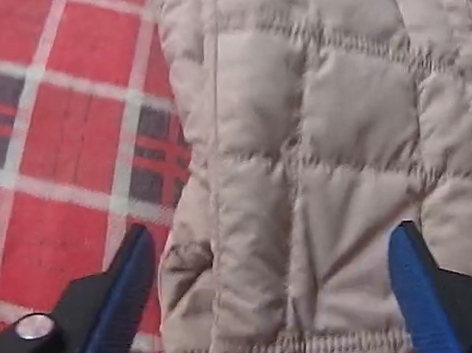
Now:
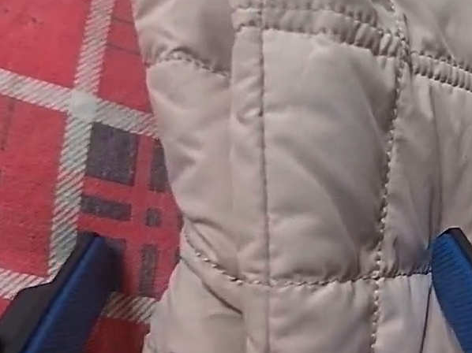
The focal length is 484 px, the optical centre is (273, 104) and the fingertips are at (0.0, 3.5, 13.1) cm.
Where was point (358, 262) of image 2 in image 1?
[278, 150]
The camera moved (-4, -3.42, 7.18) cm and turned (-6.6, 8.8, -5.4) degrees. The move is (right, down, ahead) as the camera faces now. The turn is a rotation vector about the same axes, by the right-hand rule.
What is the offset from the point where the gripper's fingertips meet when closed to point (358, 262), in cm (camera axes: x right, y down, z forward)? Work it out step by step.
Same point in image 1: (278, 150)
Lens distortion: small
With the camera's turn undone = (278, 150) rotated by (6.6, -8.8, 5.4) degrees = (202, 91)
Shift in y = 91 − 262 = -171 px
Pixels from centre = 91 − 104 = -13 px
Depth = (focal length × move down − pixels from centre × move ahead) ÷ shift = (484 × (-3.42) − (-13) × 7.18) ÷ (-171) = (-1655.28 − (-93.34)) ÷ (-171) = -1561.94 ÷ (-171) = 9.1 cm
Right of the camera ≈ 1.7 cm
Down from the camera ≈ 3.2 cm
Offset = (right, down, depth) − fingertips = (1.7, 3.2, 9.1) − (0.0, 3.5, 13.1) = (1.7, -0.3, -4.0) cm
If I closed now, would that point be between the fingertips? maybe
